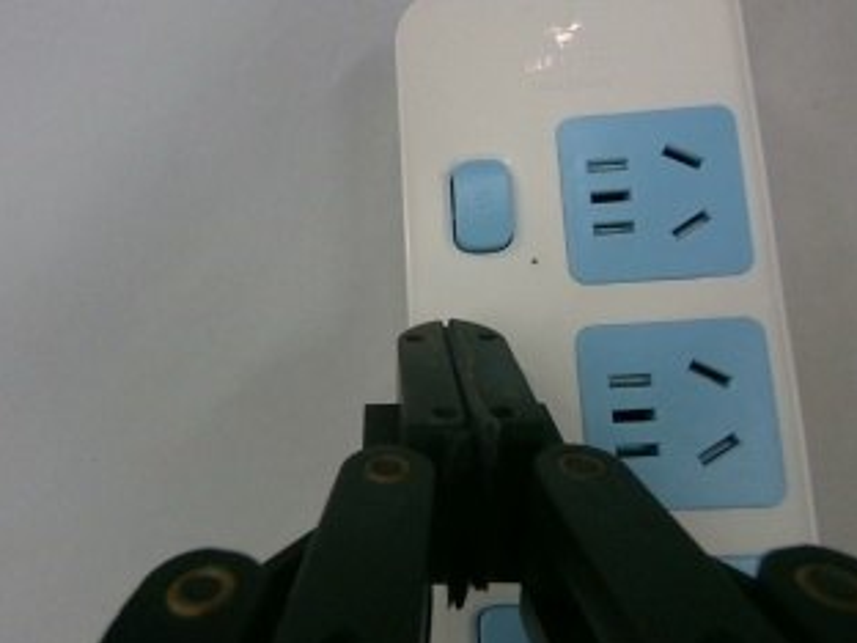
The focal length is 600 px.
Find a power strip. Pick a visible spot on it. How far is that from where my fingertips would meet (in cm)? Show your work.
Where the fingertips would meet: pixel (452, 364), depth ≈ 11.2 cm
Power strip: pixel (589, 232), depth ≈ 11.4 cm
Forward = object depth − fingertip depth = 11.4 − 11.2 = 0.2 cm
Right of the fingertips ≈ 2.6 cm
Down from the fingertips ≈ -2.5 cm
Total distance = √(forward² + right² + down²) = √(0.2² + 2.6² + (-2.5)²) = 3.6 cm
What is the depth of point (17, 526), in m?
0.146
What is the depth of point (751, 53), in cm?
14.5
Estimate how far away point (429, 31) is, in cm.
12.5
